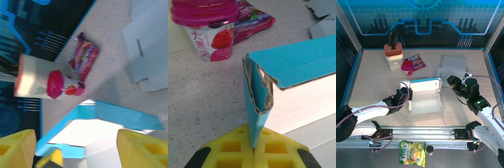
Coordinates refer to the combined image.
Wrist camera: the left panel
[request] Does the box seen at x=91, y=129 lie closer than 500 mm to the tips of the claw? Return a boolean.
[reply] True
